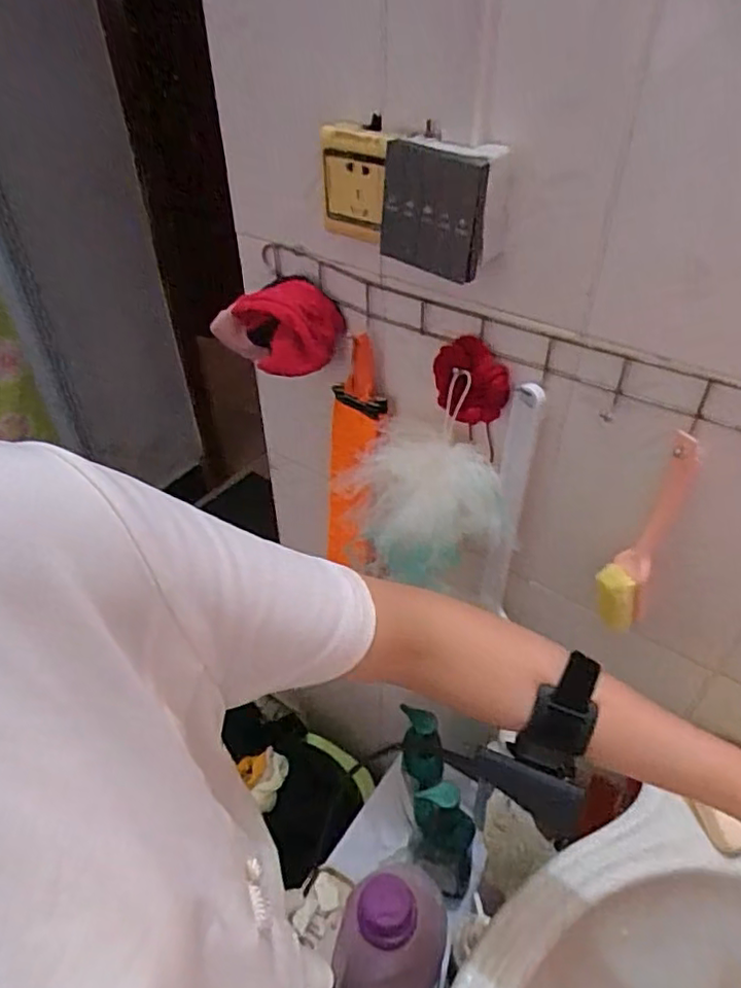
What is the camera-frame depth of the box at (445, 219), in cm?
48.5
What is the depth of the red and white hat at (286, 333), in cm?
65.2
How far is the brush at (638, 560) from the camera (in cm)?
54.7
